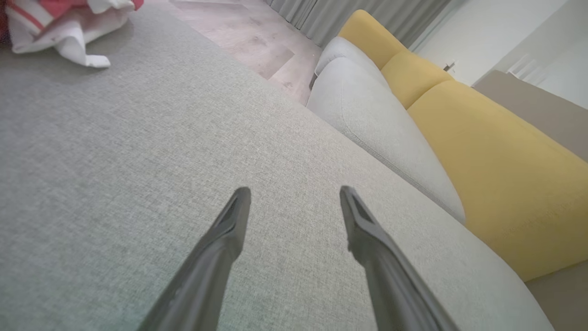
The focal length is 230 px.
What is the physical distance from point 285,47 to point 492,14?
1.846 m

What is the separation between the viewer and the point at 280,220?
0.178 m

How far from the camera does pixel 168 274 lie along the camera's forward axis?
11.8cm

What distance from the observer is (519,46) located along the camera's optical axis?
1.402 metres

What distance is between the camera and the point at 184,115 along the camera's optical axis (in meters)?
0.194

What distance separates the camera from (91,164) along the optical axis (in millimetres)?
128

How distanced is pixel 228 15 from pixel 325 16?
187.7 centimetres

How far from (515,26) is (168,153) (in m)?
2.420

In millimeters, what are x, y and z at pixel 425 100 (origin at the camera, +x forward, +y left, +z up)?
(1426, -840, 486)

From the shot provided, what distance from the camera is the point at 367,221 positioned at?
0.083 m

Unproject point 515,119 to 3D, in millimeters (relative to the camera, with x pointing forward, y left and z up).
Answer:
(856, -878, 224)

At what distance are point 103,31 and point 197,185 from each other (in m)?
0.181

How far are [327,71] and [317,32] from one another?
7.921ft

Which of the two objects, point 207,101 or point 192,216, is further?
point 207,101

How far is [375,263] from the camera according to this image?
7.1cm

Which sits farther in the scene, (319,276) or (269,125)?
(269,125)

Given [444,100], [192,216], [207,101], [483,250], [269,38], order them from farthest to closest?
[269,38] → [444,100] → [483,250] → [207,101] → [192,216]

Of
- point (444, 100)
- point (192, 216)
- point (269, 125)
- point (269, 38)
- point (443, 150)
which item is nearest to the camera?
point (192, 216)

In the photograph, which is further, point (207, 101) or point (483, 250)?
point (483, 250)

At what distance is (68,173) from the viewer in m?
0.119

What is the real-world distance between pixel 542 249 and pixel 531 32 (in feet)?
5.156

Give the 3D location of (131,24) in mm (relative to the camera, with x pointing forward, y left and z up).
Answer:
(246, 187, 174)

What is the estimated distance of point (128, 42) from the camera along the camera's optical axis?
0.718 feet
